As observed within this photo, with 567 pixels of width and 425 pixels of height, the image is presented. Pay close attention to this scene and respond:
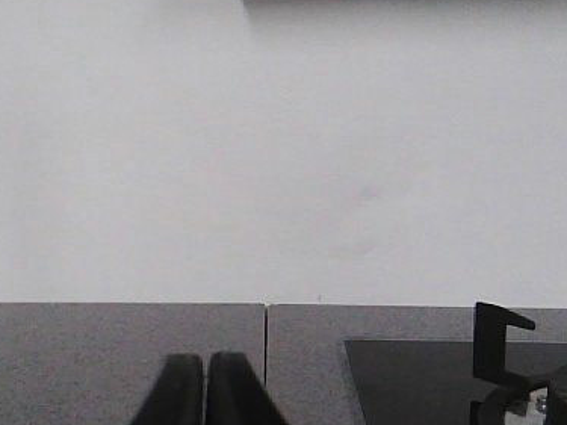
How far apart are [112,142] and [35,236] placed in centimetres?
11.6

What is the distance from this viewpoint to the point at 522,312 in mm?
675

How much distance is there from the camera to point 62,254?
26.77 inches

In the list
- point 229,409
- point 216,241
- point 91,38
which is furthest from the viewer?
point 216,241

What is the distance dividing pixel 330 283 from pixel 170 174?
0.578 feet

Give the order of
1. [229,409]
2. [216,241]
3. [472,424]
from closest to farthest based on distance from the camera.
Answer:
[229,409], [472,424], [216,241]

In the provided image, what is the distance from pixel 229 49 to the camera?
2.105 ft

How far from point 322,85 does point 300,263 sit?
0.161 m

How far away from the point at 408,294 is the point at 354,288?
0.159ft

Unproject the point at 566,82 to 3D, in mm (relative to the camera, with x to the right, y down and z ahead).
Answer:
(232, -107, 652)

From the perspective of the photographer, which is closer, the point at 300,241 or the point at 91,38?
the point at 91,38

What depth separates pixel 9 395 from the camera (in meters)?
0.484

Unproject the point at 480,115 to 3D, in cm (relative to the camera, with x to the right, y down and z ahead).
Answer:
(16.5, -8.2, 65.8)

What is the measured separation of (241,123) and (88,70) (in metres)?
0.141

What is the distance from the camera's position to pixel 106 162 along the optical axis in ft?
2.172

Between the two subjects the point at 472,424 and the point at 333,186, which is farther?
the point at 333,186

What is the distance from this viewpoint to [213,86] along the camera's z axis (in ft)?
2.128

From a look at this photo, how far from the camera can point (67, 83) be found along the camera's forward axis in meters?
0.646

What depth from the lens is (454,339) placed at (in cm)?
60.4

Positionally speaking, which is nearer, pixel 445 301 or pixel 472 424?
pixel 472 424

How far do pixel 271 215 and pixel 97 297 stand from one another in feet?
0.593

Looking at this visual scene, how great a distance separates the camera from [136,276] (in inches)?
27.00

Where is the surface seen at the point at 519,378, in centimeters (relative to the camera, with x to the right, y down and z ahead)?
(14.3, 10.2, 47.8)
